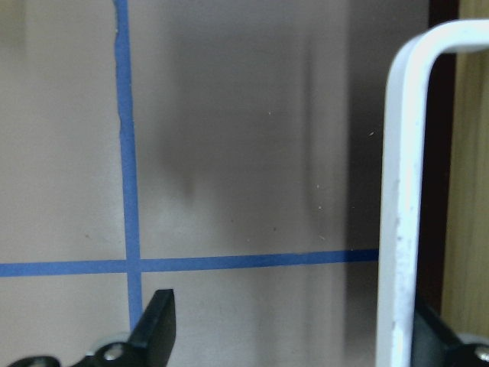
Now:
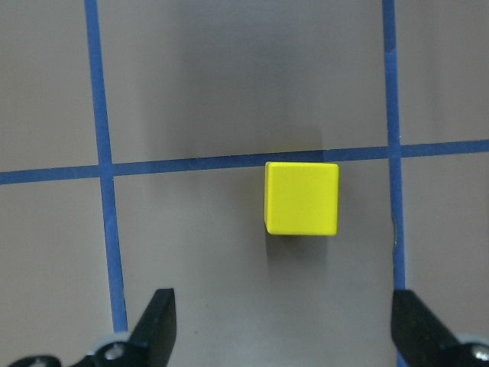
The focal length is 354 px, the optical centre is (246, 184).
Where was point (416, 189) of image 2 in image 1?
out of view
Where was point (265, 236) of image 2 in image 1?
out of view
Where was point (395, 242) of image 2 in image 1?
[119, 32]
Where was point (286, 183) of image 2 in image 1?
out of view
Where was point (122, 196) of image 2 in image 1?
out of view
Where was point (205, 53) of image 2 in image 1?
out of view
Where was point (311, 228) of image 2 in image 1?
out of view
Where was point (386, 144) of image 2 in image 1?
out of view
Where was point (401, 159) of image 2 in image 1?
out of view
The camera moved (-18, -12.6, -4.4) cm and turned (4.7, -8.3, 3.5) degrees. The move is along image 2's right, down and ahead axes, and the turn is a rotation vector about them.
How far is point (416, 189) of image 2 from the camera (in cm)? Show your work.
Same point in image 1: out of view, so can't triangulate
Depth by eye ~ 29.6 cm
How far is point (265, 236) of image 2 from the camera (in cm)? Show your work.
Same point in image 1: out of view, so can't triangulate
Depth by eye ~ 29.7 cm
